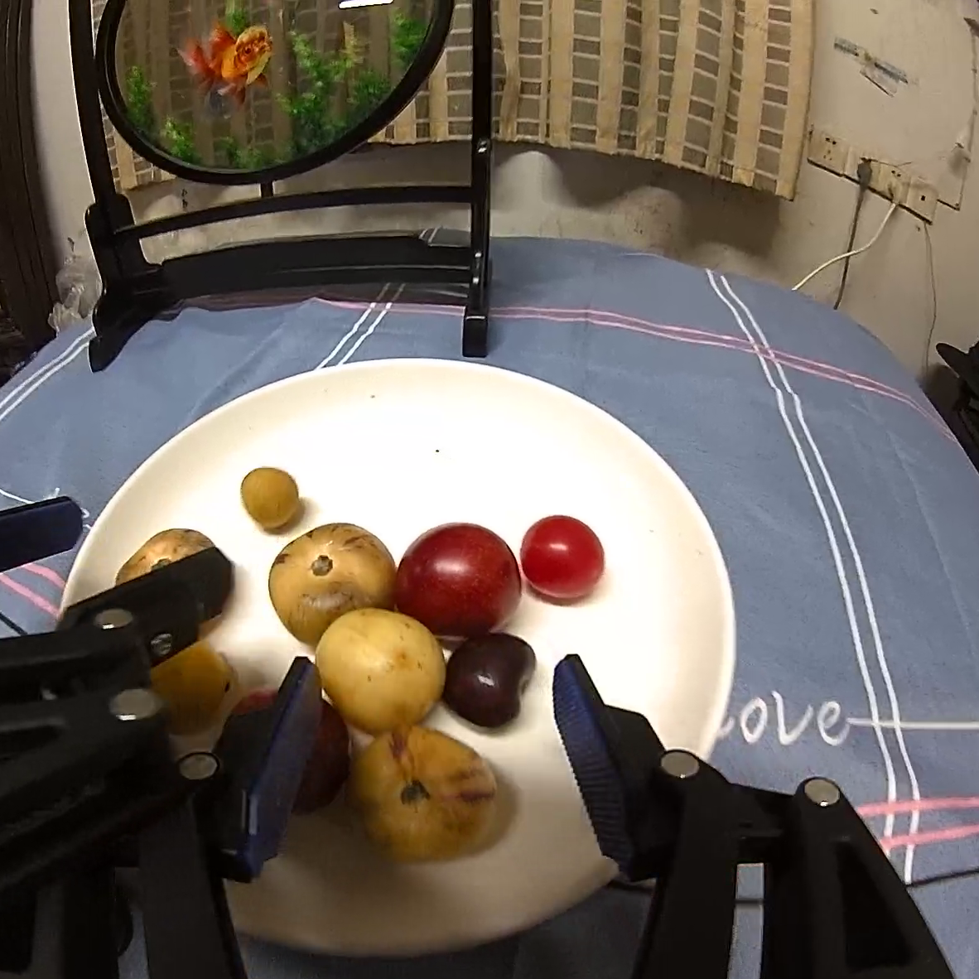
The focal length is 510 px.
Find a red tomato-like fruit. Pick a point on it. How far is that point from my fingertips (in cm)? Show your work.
Where the fingertips would meet: at (444, 679), depth ≈ 12.9 cm
Red tomato-like fruit: at (560, 548), depth ≈ 17.8 cm
Forward = object depth − fingertip depth = 17.8 − 12.9 = 4.9 cm
Right of the fingertips ≈ 4.2 cm
Down from the fingertips ≈ -3.3 cm
Straight-line distance = √(forward² + right² + down²) = √(4.9² + 4.2² + (-3.3)²) = 7.2 cm
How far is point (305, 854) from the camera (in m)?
0.128
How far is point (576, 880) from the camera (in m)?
0.105
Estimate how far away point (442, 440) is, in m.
0.252
